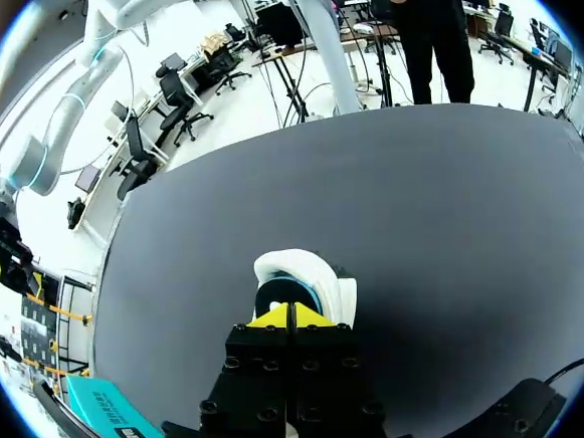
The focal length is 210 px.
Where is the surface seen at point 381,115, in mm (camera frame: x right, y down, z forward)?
(173, -202, 350)

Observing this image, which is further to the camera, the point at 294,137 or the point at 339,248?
the point at 294,137

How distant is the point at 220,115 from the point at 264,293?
2.914m

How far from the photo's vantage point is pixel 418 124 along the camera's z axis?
12.21 inches

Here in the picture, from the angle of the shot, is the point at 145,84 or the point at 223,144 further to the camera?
the point at 145,84

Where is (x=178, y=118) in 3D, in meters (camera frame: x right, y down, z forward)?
(-1.487, -1.332, 2.271)

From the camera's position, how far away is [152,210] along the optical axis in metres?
0.523

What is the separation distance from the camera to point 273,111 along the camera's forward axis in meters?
1.966

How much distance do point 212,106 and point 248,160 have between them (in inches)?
123.32

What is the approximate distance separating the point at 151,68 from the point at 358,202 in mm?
4479

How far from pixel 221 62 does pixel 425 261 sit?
375.9cm

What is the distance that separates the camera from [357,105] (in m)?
0.777

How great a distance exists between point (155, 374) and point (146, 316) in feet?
0.424

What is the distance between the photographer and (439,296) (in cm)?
18.8

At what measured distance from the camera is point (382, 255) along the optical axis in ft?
0.790

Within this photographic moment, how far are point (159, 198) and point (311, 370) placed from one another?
2.063 feet

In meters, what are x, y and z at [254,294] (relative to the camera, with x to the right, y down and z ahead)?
(-0.052, 0.106, 0.281)

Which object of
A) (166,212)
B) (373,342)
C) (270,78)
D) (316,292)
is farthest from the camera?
(270,78)

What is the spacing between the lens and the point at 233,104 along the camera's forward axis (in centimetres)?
249.5

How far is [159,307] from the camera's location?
33.9 centimetres

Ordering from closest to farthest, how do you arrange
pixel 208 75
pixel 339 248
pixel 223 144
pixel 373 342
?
pixel 373 342 < pixel 339 248 < pixel 223 144 < pixel 208 75

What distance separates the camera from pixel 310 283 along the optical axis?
5.94 inches
